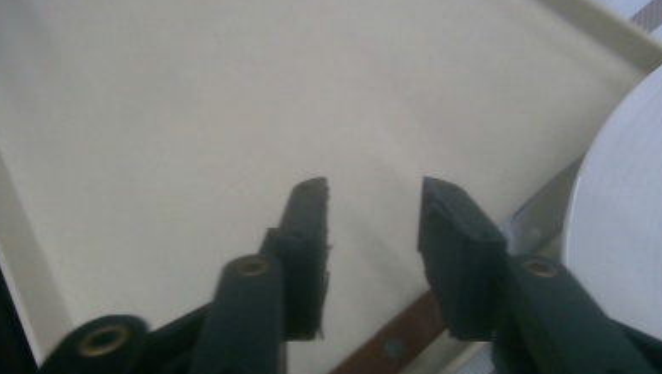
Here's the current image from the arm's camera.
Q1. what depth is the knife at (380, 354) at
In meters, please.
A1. ~0.136 m

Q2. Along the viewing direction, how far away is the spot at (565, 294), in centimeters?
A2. ~6.1 cm

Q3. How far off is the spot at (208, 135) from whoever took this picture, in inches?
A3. ~7.0 in

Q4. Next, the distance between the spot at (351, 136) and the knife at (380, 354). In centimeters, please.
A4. ~9.0 cm

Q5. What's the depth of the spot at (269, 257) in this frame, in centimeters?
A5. ~7.2 cm

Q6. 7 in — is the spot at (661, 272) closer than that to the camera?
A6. yep

